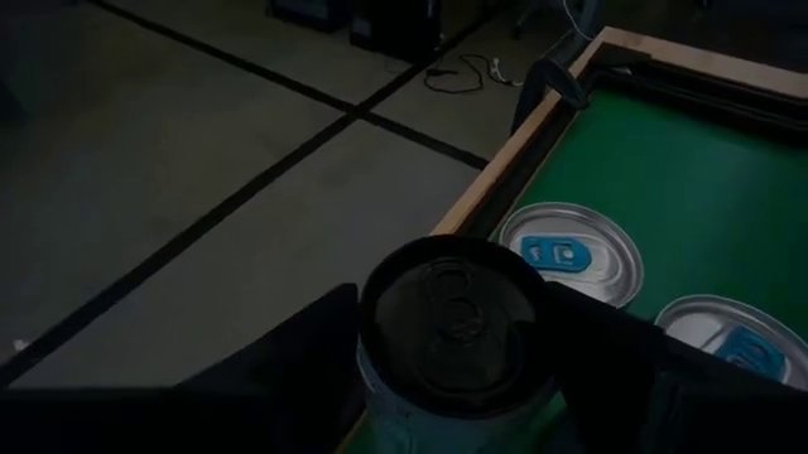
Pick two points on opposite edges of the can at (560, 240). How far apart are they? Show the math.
Actual span ≈ 5.2 cm
Edge pixels: (507, 220), (642, 273)
Span in pixels = √((642 − 507)² + (273 − 220)²) = 145 px
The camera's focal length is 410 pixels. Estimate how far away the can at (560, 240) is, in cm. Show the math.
Distance from the camera = focal length × actual span / span in pixels = 410 × 5.2 / 145 = 14.7 cm
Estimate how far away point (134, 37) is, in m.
2.40
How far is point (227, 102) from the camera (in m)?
1.97
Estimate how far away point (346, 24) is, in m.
2.46
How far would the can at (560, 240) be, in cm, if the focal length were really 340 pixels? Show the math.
Distance from the camera = focal length × actual span / span in pixels = 340 × 5.2 / 145 = 12.2 cm
